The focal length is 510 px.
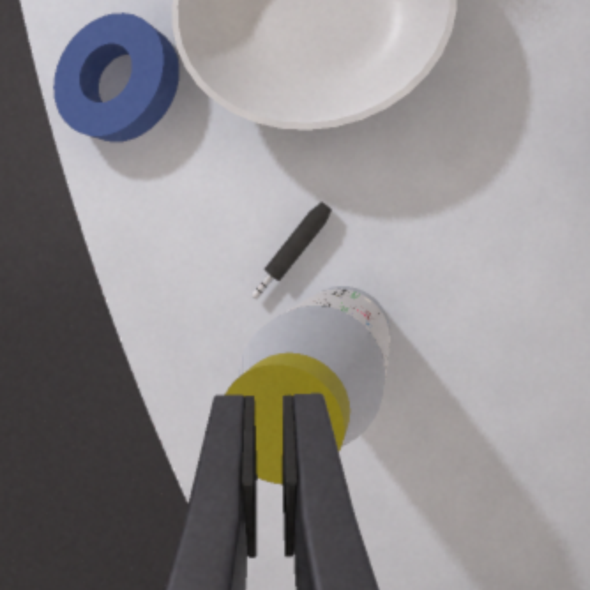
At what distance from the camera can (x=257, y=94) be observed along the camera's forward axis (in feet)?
0.716

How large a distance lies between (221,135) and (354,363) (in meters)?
0.149

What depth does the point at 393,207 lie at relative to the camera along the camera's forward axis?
0.226m

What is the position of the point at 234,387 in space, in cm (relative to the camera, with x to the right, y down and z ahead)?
(-1.4, 2.2, 11.8)

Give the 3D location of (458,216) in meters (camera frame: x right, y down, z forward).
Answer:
(0.073, -0.035, 0.220)

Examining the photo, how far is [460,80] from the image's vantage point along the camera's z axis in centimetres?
21.3

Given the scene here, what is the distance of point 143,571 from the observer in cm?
104.0

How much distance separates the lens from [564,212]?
0.688ft

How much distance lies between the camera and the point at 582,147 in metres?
0.205

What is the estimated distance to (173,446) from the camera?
10.28 inches

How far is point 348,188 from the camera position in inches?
9.02
